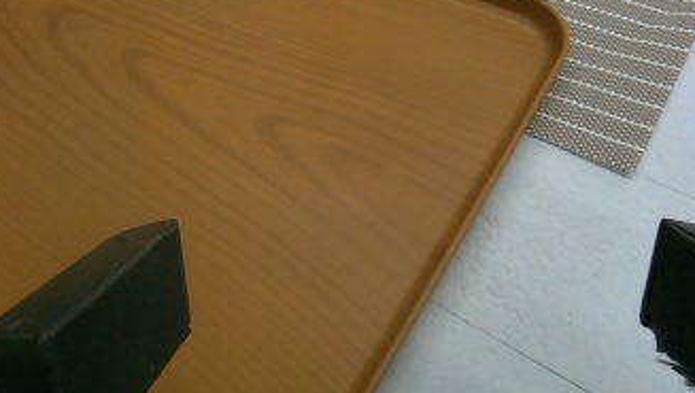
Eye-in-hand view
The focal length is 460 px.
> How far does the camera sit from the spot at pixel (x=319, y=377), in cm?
Around 16.6cm.
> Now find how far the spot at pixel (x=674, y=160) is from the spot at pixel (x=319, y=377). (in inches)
Best guess: 6.7in.
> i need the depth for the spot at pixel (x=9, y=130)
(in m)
Roughly 0.251m from the viewpoint.
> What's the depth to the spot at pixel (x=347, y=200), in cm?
19.9cm or so.
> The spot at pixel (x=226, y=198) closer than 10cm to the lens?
no
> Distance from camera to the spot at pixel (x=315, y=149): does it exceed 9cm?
yes
